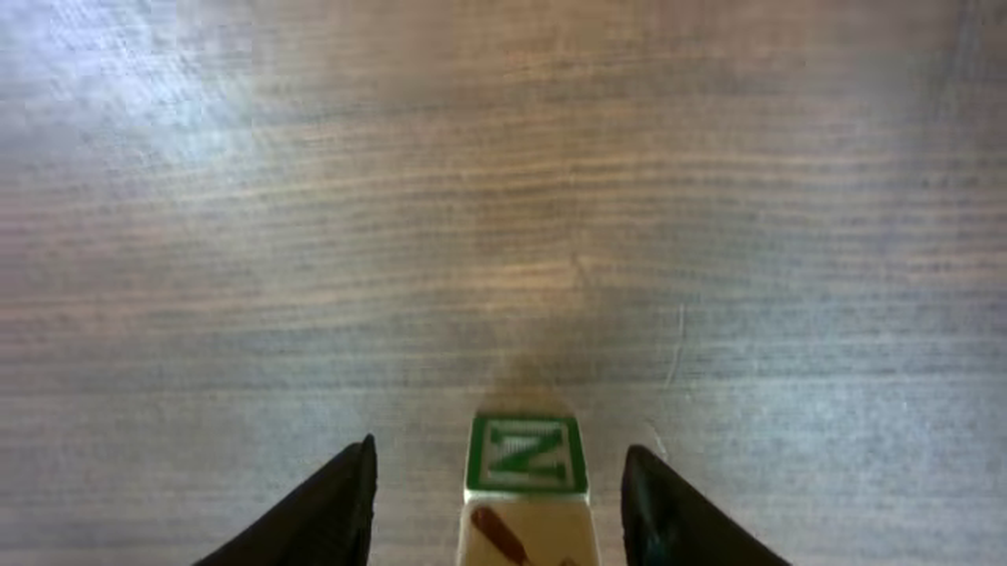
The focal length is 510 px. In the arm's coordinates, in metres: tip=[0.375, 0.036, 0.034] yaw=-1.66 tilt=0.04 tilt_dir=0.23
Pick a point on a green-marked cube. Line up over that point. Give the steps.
Green-marked cube: pixel (526, 453)
Spot straight below the gripper: (500, 348)
Offset right in the picture ≈ 0.007 m
Offset up in the picture ≈ -0.019 m
Picture right, in the arm's axes = (cos(yaw), sin(yaw)) = (cos(-1.66), sin(-1.66)) = (-0.089, -0.996)
Picture up, in the arm's axes = (-sin(yaw), cos(yaw)) = (0.996, -0.089)
Move = offset right × picture right + offset up × picture up = 0.007 × (-0.089, -0.996) + (-0.019) × (0.996, -0.089) = (-0.020, -0.005) m
New position = tip + move = (0.375, 0.036) + (-0.020, -0.005) = (0.355, 0.031) m
Distance to move = √((-0.020)² + (-0.005)²) = 0.021 m
Lined up already (within 0.02 m)? 0.021 ≥ 0.02, so no
